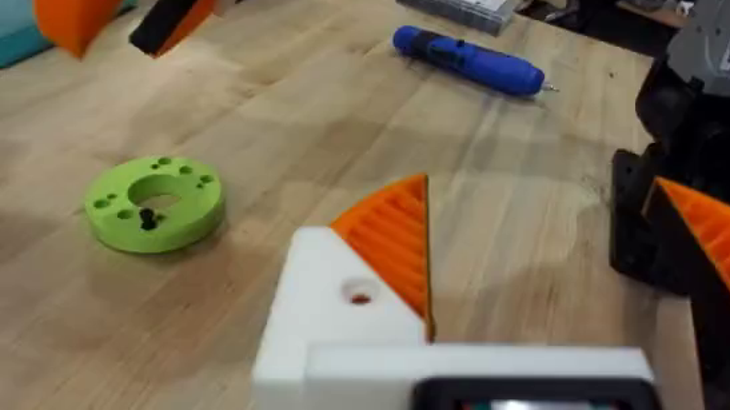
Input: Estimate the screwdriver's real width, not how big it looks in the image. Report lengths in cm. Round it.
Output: 4
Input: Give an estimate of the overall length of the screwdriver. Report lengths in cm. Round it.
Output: 21
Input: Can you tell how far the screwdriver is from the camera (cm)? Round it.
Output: 62
